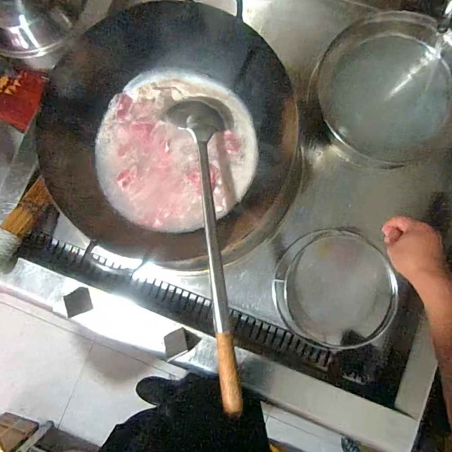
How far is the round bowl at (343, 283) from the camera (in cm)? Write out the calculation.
Edges: (272, 290), (398, 290)
Real size ≈ 25.9 cm
Apparent size = 398 − 272 = 126 px
Focal length ≈ 310 px
Distance from the camera = focal length × real size / apparent size = 310 × 25.9 / 126 = 63.7 cm
